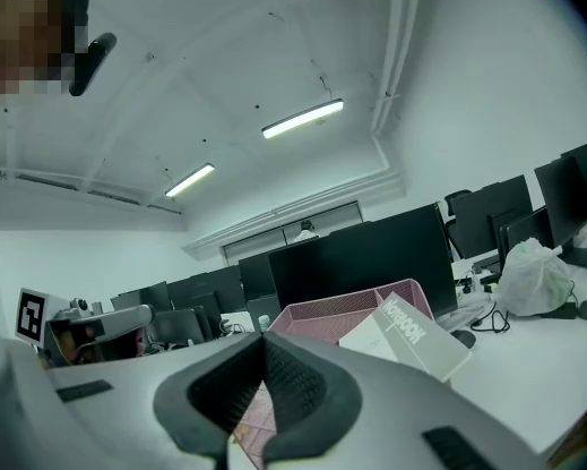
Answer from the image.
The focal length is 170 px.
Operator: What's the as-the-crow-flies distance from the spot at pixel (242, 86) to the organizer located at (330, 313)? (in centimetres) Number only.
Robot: 270.2
